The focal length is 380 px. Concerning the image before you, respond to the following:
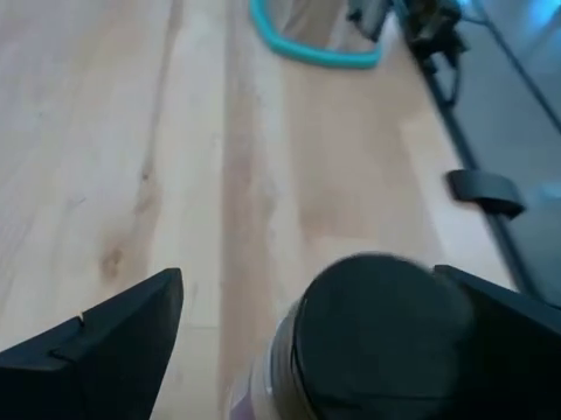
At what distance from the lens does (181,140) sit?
241mm

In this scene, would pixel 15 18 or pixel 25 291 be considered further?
pixel 15 18

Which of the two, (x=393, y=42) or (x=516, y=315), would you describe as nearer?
(x=516, y=315)

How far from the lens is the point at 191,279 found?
0.622ft

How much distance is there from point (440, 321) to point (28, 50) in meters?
0.297

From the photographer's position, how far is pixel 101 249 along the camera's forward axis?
0.186m

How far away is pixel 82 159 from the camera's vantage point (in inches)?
8.37

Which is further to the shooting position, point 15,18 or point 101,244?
point 15,18

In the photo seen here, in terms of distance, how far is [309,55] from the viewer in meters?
0.320

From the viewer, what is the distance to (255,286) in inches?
7.75

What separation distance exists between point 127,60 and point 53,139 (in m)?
0.091

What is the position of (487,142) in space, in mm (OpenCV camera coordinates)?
(923, -299, 1705)

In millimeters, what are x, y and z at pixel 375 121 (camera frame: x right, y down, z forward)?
(76, -70, 305)

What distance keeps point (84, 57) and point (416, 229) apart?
0.256 metres

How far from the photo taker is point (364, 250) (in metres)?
0.229

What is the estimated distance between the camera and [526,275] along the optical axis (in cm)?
25.0

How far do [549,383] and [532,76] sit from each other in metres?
2.643
